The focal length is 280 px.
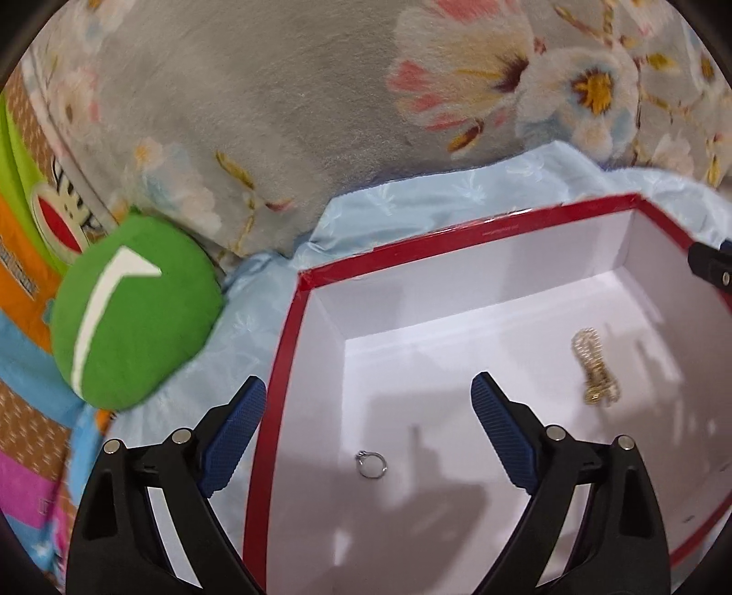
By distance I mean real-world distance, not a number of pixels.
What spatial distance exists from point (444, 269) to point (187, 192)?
0.361 meters

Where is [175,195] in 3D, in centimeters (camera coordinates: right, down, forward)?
(-27.9, -14.9, 32.5)

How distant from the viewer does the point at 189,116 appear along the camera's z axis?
0.239m

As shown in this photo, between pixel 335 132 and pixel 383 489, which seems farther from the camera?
pixel 335 132

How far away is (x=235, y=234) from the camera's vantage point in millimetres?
398

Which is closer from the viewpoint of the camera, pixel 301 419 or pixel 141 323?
pixel 301 419

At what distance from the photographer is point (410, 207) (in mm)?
319

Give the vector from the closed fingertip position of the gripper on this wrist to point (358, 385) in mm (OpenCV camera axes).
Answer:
(-6, 41, 104)

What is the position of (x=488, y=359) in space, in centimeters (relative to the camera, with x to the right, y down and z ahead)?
(9.8, 4.9, 20.7)

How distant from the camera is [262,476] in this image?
0.370 ft

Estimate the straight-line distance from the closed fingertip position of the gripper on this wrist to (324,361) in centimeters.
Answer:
9.7

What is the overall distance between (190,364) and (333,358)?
0.751ft

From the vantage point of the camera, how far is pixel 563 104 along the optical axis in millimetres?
215

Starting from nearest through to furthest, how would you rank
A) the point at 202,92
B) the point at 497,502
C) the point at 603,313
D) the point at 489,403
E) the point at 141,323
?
the point at 489,403, the point at 497,502, the point at 603,313, the point at 202,92, the point at 141,323

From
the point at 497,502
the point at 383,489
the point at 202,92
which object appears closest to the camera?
the point at 497,502

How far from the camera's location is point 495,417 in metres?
0.087

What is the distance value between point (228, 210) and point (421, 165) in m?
0.275

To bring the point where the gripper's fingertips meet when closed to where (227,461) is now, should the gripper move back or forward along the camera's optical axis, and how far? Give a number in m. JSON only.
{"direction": "back", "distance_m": 0.059}

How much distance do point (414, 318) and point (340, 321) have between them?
0.221 ft

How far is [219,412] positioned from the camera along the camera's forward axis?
8.1 centimetres

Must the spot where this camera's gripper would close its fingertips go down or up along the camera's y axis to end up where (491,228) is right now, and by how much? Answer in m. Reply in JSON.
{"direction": "up", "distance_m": 0.086}

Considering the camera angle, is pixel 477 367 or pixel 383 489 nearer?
pixel 383 489

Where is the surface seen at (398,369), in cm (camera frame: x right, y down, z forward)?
(2.7, 6.1, 23.2)

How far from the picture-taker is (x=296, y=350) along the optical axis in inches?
7.33

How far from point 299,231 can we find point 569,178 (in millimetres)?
369

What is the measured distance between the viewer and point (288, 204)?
0.360 meters

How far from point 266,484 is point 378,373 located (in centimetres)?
14.1
